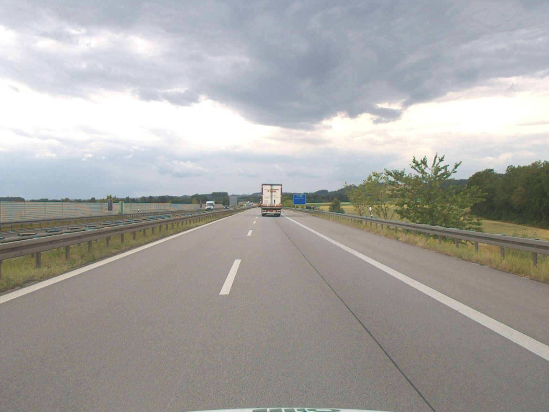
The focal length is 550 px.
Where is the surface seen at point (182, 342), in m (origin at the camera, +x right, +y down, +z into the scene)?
(-1.02, 1.44, 6.14)

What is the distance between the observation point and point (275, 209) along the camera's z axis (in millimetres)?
69890

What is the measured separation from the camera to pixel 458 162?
1522 inches

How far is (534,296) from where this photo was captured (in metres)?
9.51

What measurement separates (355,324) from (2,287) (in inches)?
256

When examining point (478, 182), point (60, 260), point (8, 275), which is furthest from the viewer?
point (478, 182)

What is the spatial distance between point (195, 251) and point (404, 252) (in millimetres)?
6856

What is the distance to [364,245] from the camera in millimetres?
21210

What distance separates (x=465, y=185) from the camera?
3460 cm

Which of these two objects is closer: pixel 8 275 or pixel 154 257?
pixel 8 275

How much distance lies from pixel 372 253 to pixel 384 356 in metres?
12.1

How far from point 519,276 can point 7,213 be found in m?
42.9

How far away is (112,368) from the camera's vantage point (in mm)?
5249

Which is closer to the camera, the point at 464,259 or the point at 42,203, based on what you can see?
the point at 464,259

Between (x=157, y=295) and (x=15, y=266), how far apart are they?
224 inches

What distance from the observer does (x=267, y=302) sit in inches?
343

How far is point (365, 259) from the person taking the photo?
15701 millimetres

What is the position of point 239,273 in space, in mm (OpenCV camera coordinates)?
(-793, 1436, 12430)

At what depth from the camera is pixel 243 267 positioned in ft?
43.5

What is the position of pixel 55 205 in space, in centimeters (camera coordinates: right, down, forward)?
(-2254, -4, 5666)

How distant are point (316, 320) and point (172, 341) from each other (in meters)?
2.06

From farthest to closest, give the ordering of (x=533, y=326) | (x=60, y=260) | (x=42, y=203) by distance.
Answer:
(x=42, y=203) → (x=60, y=260) → (x=533, y=326)

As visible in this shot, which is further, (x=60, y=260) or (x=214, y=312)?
(x=60, y=260)
